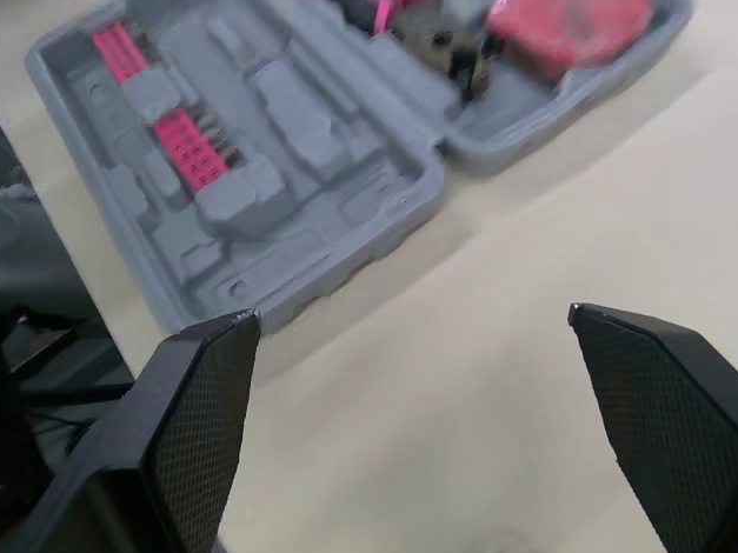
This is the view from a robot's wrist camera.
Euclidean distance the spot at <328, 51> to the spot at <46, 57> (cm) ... 14.7
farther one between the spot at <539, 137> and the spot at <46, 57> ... spot at <46, 57>
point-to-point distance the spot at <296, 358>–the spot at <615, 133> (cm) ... 15.7
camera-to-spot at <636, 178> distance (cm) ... 18.2
